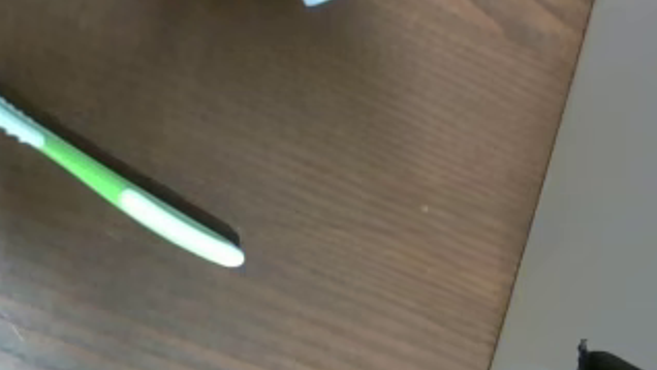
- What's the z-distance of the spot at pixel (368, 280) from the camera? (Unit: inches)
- Roughly 10.6 inches from the viewpoint.
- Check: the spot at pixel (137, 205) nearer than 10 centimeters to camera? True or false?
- false
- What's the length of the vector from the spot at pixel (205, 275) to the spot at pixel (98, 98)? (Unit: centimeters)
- Straight line: 7.4 centimeters.
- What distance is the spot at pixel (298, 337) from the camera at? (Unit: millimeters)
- I'd say 255 millimeters.
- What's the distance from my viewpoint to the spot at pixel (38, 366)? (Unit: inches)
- The depth is 8.5 inches.
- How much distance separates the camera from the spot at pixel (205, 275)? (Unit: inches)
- Estimated at 9.5 inches.
